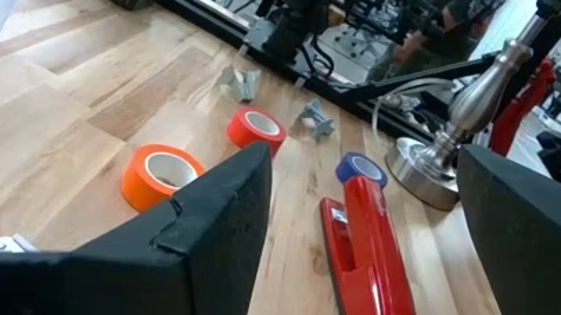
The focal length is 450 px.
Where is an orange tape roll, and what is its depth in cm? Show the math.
Location: (164, 167)
Opposite edges: (123, 194), (185, 151)
Size in the image = sqrt((185 - 123)^2 + (194 - 151)^2) = 75 px
Actual size: about 5.8 cm
Distance = focal length * actual size / size in the image = 450 * 5.8 / 75 = 34.8 cm
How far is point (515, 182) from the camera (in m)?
0.082
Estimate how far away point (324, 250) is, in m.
0.421
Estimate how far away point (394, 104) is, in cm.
84.7
